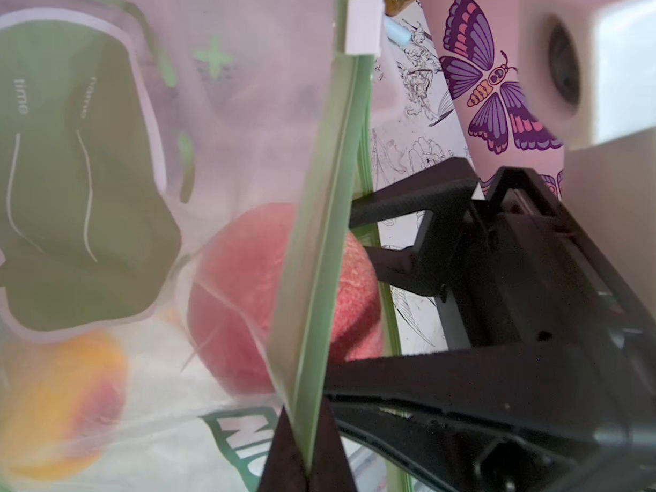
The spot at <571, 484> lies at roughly 3.8 in from the camera.
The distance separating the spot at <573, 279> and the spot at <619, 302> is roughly 0.5 in.
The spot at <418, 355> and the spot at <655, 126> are 2.9 in apart.
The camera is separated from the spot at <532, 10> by 3.5 in.
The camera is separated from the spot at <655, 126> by 3.0 in.
